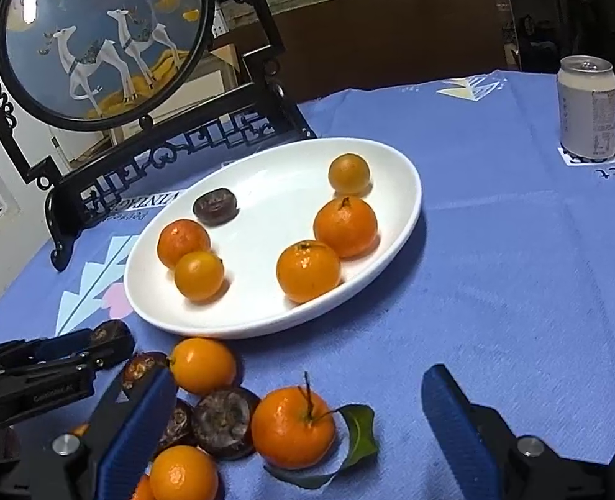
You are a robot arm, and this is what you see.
Let me know the depth of the black ornamental screen @ (105, 15). (Unit: m) Reply in plain English. 0.360 m or so.
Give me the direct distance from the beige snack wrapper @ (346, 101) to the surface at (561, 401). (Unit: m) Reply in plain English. The camera can't see the beige snack wrapper from here.
camera to the surface at (591, 445) longer than camera to the can? no
